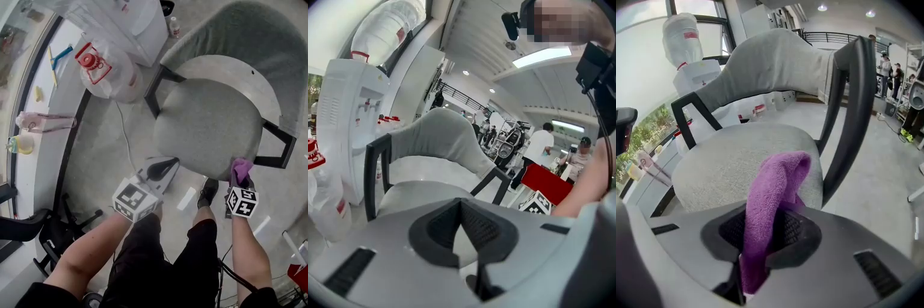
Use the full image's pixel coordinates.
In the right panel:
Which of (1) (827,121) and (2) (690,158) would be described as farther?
(2) (690,158)

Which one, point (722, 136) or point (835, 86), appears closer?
point (835, 86)

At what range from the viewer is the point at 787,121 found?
4.130 ft

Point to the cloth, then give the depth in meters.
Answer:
(775, 193), 0.074 meters

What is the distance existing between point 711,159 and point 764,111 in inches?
51.44

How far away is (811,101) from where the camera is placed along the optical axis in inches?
69.14

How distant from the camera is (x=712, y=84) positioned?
0.296 m

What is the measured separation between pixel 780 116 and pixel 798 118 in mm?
284

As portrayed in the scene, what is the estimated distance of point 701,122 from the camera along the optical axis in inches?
22.93

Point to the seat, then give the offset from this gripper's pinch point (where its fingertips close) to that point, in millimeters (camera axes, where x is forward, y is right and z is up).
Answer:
(729,162), offset (99, -82, 35)

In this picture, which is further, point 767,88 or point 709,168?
point 767,88

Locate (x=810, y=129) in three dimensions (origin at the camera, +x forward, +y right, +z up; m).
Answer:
(1.038, 0.482, 0.294)

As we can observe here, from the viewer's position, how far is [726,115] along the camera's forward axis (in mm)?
694

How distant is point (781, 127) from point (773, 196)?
25.5 cm

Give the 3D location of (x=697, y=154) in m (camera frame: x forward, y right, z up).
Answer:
(0.253, -0.239, -0.002)

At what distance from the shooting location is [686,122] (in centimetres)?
26.9

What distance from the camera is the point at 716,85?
30.8cm

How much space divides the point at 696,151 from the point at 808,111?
164.6 cm

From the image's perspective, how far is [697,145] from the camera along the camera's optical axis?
30.2cm
